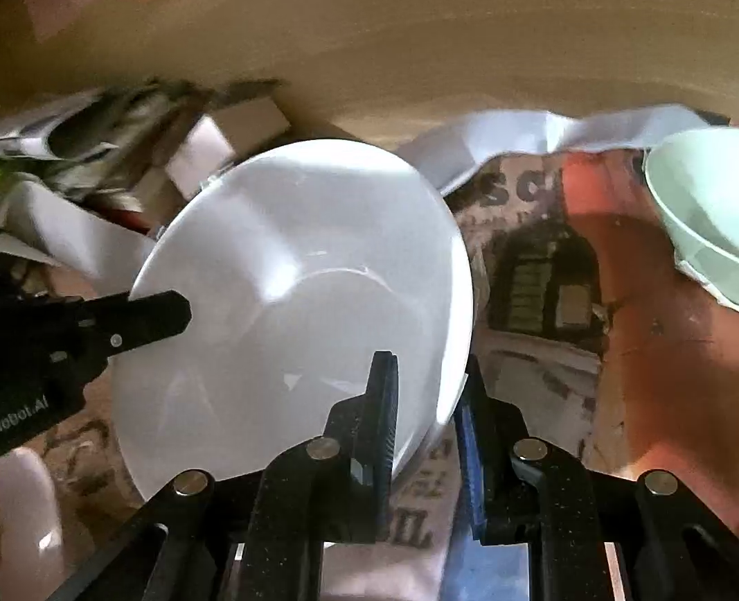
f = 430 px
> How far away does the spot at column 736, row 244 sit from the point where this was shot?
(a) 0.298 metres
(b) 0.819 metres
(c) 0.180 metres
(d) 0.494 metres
c
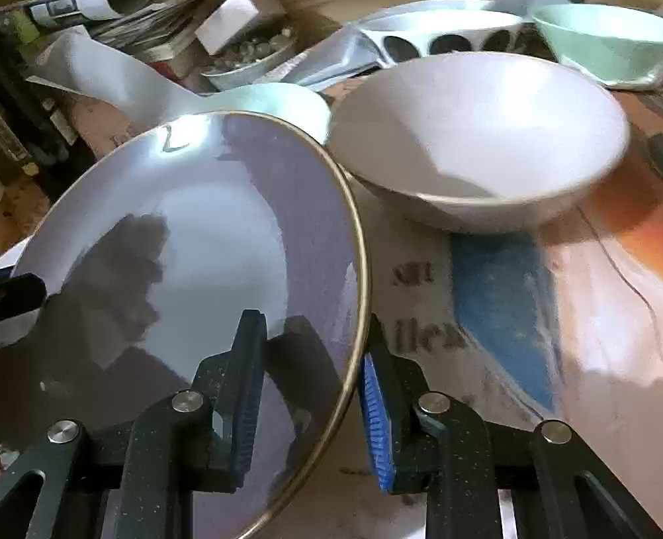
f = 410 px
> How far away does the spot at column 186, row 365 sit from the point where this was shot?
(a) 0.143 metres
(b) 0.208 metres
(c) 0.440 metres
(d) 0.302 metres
a
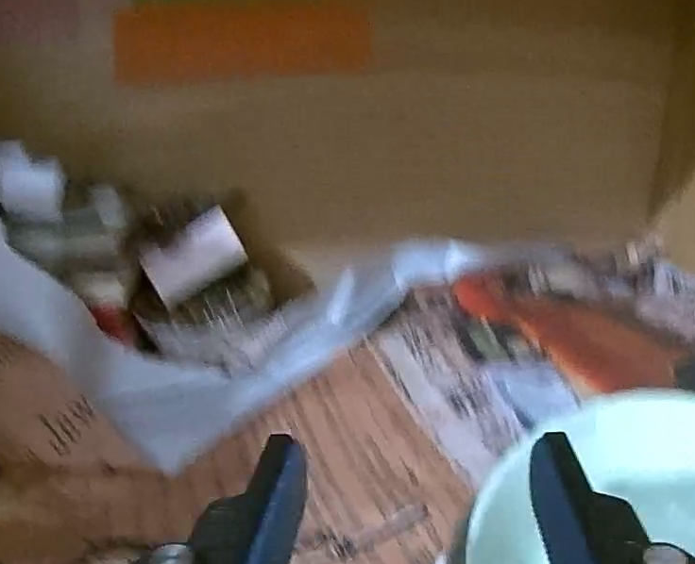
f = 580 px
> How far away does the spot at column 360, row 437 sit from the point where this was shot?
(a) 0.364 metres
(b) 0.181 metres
a
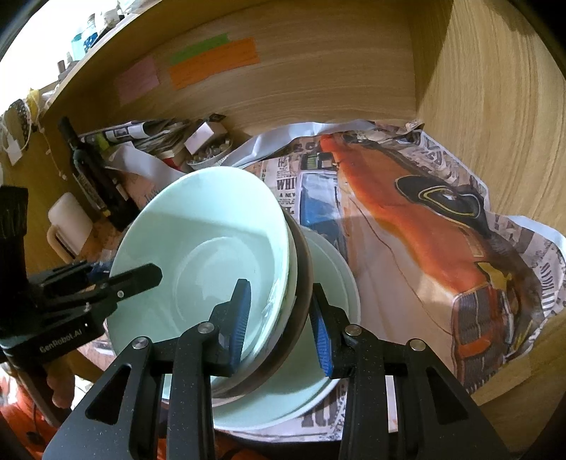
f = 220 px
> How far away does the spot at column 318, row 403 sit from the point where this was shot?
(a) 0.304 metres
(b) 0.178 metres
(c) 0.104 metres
c
